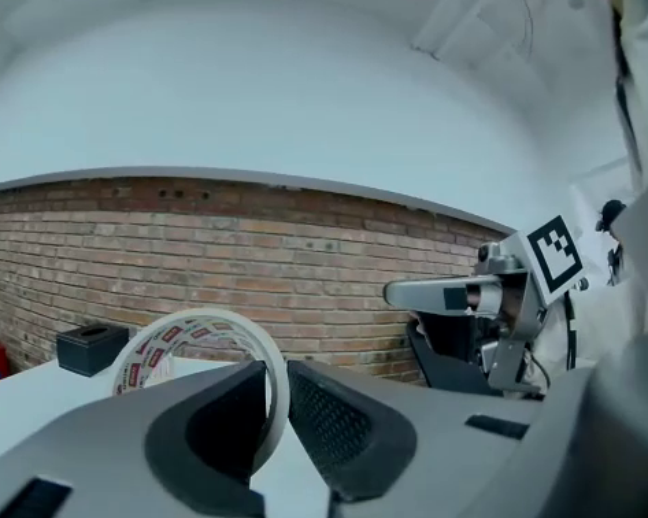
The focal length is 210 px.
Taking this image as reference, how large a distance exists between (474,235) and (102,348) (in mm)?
1910

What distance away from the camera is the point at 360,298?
37.67 inches

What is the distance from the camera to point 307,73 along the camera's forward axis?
0.85m

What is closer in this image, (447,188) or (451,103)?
(447,188)

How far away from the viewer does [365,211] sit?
3.336 ft

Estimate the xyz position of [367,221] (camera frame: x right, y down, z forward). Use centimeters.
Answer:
(21.6, -18.3, 101.5)

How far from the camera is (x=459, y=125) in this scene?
119.1cm

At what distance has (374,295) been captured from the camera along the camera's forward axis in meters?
0.98

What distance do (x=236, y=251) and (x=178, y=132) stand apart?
0.57 meters

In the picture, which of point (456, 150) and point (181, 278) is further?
point (456, 150)

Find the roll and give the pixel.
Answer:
(188,325)

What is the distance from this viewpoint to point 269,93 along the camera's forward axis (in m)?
0.77

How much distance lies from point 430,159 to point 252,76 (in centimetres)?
99.5

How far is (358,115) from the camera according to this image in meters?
0.91

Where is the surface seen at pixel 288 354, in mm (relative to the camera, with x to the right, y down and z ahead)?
(-141, 405, 821)

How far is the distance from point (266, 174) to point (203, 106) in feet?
1.46

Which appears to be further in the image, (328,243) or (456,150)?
(456,150)

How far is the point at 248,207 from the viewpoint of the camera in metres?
0.84
